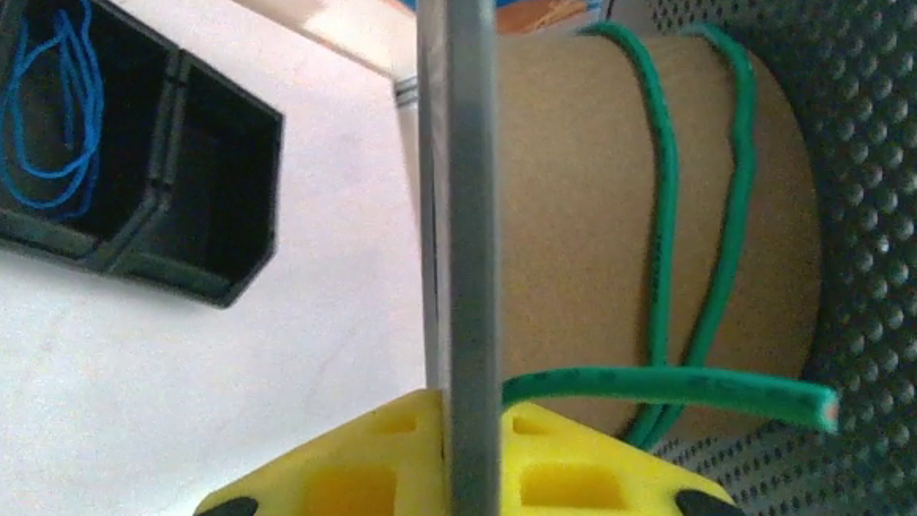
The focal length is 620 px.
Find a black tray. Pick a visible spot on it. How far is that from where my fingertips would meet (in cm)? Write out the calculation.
Where the fingertips would meet: at (468, 427), depth: about 9.4 cm
Black tray: at (190, 213), depth: about 54.9 cm
Ahead = object depth - fingertip depth = 54.9 - 9.4 = 45.5 cm
Right of the fingertips: about -24.0 cm
Down from the fingertips: about -1.9 cm
Distance = sqrt(ahead^2 + right^2 + down^2) = sqrt(45.5^2 + (-24.0)^2 + (-1.9)^2) = 51.5 cm
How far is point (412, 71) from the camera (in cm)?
98.2
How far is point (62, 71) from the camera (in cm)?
43.5
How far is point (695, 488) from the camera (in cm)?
6.5
